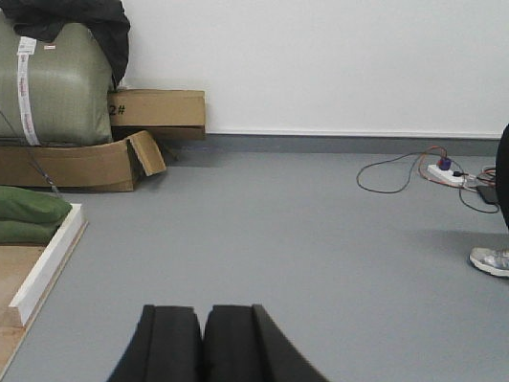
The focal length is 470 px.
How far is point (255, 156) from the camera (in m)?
2.676
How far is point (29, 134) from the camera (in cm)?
208.1
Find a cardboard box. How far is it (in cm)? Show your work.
Position in the image: (171, 114)
Edge pixels: (156, 137), (157, 90)
Span in pixels = sqrt((157 - 156)**2 + (137 - 90)**2) = 47 px
Actual span ~ 24.8 cm
Distance from the camera = focal length * actual span / span in pixels = 470 * 24.8 / 47 = 248.0 cm
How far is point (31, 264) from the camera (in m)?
1.708
